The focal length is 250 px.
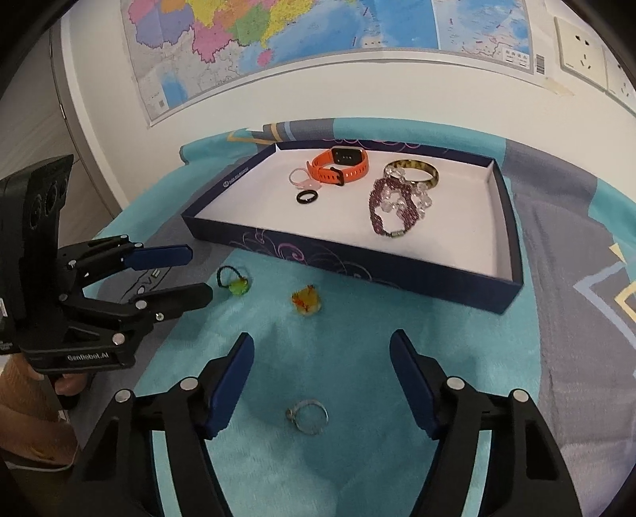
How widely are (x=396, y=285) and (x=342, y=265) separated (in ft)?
0.125

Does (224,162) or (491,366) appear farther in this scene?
(224,162)

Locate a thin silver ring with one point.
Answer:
(308, 416)

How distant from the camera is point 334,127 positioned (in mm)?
321

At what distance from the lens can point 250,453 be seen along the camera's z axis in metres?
0.100

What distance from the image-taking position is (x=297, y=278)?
6.92 inches

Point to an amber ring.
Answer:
(306, 302)

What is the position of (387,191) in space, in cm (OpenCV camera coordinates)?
(6.2, -7.6, 20.9)

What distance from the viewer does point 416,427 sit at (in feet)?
0.316

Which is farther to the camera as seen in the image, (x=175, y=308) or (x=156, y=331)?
(x=156, y=331)

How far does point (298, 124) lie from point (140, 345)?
1.240 ft

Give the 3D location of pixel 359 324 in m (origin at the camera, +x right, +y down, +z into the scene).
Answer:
(0.024, 0.030, 0.142)

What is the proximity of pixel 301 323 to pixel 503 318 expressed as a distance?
0.131 meters

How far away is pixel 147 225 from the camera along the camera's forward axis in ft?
0.991

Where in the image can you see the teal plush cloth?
[357,338]

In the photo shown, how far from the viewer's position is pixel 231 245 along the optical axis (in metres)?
0.215

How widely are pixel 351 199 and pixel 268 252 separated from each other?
98mm

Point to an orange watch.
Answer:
(341, 163)

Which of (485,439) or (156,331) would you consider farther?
(156,331)

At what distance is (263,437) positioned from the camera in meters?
0.106

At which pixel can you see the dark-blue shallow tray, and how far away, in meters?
(397,278), 0.145 meters

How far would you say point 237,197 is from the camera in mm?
272
